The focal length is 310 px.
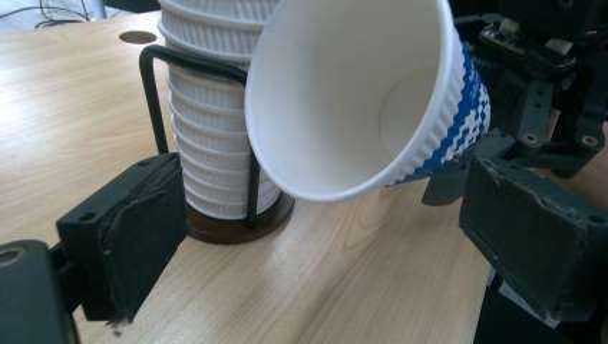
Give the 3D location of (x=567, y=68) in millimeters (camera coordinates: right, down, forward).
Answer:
(131, -52, 154)

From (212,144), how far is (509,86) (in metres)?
0.165

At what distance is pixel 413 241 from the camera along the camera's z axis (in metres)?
0.257

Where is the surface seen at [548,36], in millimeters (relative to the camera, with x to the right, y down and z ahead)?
(124, -69, 157)

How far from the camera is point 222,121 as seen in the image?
17.0 centimetres

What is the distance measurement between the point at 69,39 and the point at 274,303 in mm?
440

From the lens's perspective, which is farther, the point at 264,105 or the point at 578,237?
the point at 264,105

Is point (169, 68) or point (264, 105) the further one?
point (169, 68)

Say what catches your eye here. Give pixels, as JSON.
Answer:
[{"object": "black wire holder", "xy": [154, 93]}]

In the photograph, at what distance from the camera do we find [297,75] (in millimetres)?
136

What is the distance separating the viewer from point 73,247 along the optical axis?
62 millimetres

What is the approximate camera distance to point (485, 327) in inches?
8.34

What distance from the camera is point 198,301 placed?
7.51 inches

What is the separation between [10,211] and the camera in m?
0.213

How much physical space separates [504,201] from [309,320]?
154 millimetres

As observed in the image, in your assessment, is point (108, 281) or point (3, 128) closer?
point (108, 281)

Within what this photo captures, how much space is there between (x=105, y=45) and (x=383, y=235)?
428 mm

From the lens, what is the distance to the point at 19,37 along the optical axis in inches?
15.16
